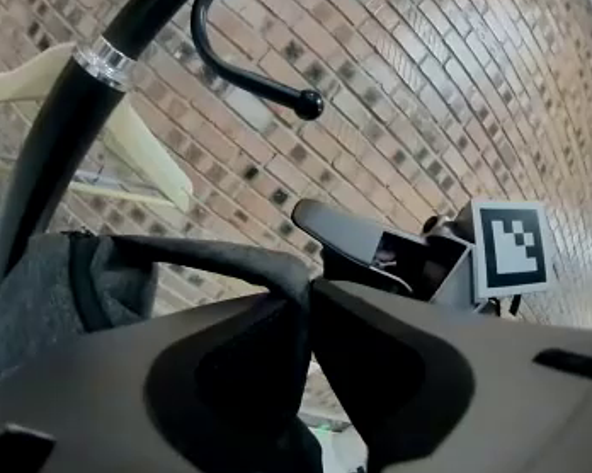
- The spot at pixel (274, 114) — depth, in inches? Round it. Tell me briefly.
- The z-distance from the camera to the spot at pixel (274, 114) is 22 inches.
- The spot at pixel (254, 80) — depth, in inches? Round it. Tell me briefly.
- The z-distance from the camera to the spot at pixel (254, 80) is 6 inches.
- The spot at pixel (92, 199) — depth, in inches? Round it. Tell me briefly.
- The z-distance from the camera to the spot at pixel (92, 199) is 24 inches.
- The spot at pixel (475, 77) — depth, in inches? Round it. Tell me briefly.
- The z-distance from the camera to the spot at pixel (475, 77) is 23 inches.
- The spot at pixel (222, 181) — depth, in inches? Round it. Tell me briefly.
- The z-distance from the camera to the spot at pixel (222, 181) is 25 inches.
- The spot at pixel (283, 177) — depth, in inches? Round it. Tell me briefly.
- The z-distance from the camera to the spot at pixel (283, 177) is 26 inches.
- What depth would a depth sensor at the camera report for the spot at pixel (87, 17), in inches? Round it. Tell me briefly.
- The z-distance from the camera to the spot at pixel (87, 17) is 15 inches.
- Please compute the straight-line distance between the spot at pixel (283, 177) and the spot at pixel (87, 17). [inches] Round it. Tell me briefly.
- Straight-line distance, the spot at pixel (283, 177) to the spot at pixel (87, 17): 27 inches.
